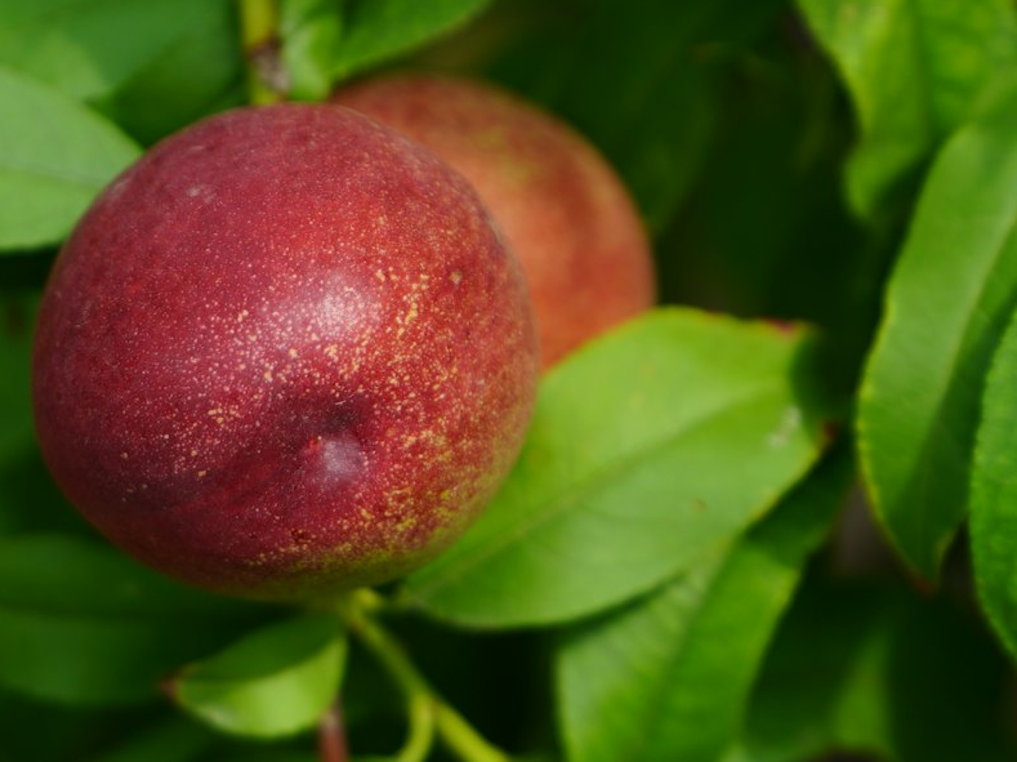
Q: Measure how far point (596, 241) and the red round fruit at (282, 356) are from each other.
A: That's roughly 74 mm.
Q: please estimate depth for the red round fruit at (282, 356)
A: About 317 mm from the camera.
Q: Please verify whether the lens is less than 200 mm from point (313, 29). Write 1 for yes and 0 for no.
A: 0
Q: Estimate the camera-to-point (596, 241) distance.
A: I'd estimate 378 mm.
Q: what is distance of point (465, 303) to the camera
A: 327 mm from the camera.
